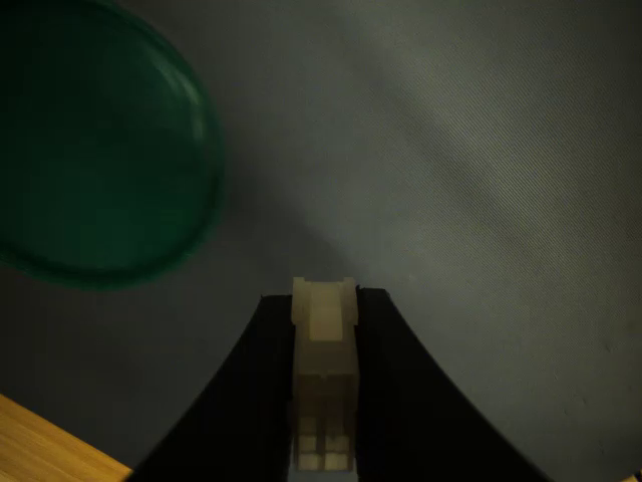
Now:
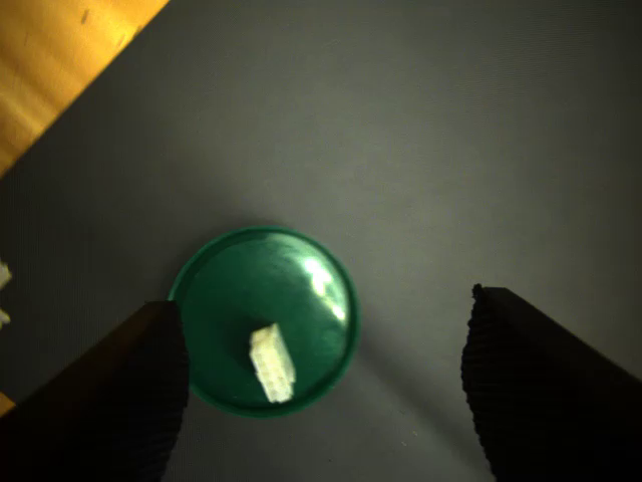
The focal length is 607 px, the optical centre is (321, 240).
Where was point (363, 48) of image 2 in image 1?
out of view
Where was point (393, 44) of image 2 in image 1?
out of view
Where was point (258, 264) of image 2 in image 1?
out of view
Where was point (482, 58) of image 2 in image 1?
out of view
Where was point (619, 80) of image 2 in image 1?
out of view
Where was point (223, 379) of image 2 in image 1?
out of view
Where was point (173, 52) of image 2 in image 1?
out of view
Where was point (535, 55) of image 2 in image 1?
out of view
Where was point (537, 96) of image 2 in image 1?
out of view
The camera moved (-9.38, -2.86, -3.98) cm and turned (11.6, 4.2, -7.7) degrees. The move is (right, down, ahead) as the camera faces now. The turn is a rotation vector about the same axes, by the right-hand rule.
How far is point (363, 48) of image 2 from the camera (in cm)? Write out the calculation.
In image 1: out of view, so can't triangulate
Depth ≈ 25.5 cm
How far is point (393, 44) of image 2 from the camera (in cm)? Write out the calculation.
In image 1: out of view, so can't triangulate
Depth ≈ 25.8 cm
